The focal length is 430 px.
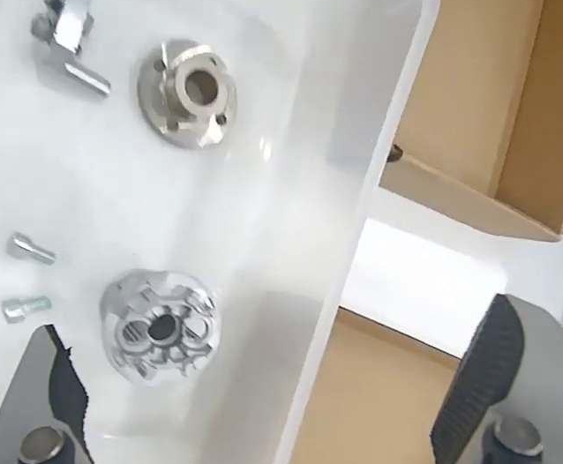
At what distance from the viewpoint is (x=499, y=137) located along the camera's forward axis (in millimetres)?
398

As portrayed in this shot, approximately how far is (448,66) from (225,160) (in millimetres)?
216

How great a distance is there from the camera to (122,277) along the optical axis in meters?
0.245

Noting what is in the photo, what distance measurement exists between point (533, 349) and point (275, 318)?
16.3 cm

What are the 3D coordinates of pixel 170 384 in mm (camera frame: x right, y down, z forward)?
(-73, 101, 267)

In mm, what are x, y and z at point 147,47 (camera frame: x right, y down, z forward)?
(-73, -99, 240)

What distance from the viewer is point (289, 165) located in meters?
0.275

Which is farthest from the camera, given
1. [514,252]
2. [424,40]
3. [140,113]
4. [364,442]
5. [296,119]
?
[514,252]

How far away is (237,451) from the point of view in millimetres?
224

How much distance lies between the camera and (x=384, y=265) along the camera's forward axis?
347mm

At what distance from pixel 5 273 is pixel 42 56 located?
0.361ft

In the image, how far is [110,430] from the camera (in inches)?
9.88

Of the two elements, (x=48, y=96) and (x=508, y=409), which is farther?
(x=48, y=96)

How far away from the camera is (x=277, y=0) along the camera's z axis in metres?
0.273

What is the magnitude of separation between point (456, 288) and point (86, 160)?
331 mm

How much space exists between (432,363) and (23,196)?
0.351m

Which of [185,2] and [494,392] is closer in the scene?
[494,392]

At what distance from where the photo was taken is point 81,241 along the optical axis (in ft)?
0.764

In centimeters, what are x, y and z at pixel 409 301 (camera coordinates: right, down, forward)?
(11.1, 6.4, 36.6)

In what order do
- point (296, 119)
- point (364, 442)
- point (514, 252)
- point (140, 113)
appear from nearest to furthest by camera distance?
1. point (140, 113)
2. point (296, 119)
3. point (364, 442)
4. point (514, 252)

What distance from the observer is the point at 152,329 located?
0.706ft

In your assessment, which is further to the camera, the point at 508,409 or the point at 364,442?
the point at 364,442

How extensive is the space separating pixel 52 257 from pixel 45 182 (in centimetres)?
3.9
